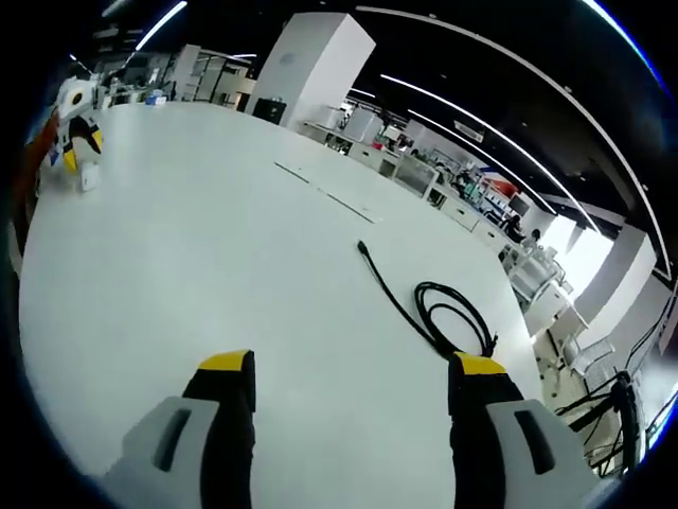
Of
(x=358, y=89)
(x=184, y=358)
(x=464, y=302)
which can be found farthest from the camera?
(x=358, y=89)

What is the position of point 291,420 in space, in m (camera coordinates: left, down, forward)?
(0.039, 0.105, 0.115)

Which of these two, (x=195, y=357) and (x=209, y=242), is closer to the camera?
(x=195, y=357)

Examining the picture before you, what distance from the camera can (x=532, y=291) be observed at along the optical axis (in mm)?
1847

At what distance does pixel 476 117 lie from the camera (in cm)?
355.2

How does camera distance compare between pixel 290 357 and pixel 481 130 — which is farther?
pixel 481 130

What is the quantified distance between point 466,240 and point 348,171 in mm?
502

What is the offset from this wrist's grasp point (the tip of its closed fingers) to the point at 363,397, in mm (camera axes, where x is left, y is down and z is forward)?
(1, 52, 24)

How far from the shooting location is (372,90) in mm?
5040

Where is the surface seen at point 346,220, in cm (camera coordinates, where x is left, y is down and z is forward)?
(0.8, -7.0, 40.3)

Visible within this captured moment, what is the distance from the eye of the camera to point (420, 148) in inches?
207.03

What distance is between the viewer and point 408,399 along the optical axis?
0.535 feet

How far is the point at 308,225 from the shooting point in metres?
0.33

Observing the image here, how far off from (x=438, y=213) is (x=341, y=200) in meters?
0.58

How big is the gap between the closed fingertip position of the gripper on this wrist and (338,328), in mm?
77

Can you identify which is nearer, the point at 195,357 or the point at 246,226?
the point at 195,357

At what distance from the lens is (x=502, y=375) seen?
76mm

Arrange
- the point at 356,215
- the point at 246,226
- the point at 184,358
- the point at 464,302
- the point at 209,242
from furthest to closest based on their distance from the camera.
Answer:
1. the point at 356,215
2. the point at 464,302
3. the point at 246,226
4. the point at 209,242
5. the point at 184,358

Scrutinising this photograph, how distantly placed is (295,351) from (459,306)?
0.28 meters

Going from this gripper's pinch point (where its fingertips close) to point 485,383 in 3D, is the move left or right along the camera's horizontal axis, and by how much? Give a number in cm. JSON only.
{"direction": "right", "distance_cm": 4.8}

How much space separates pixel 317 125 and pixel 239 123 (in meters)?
1.95

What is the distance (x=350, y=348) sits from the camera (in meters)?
0.19

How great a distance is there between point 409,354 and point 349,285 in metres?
0.10

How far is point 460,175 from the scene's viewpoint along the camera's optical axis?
4926 mm

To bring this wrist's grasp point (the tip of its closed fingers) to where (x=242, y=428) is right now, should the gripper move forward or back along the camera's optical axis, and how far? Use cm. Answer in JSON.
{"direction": "back", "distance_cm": 7.5}

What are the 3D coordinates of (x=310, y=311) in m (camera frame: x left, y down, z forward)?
(0.037, 0.048, 0.201)

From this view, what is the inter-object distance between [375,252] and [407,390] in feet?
0.72
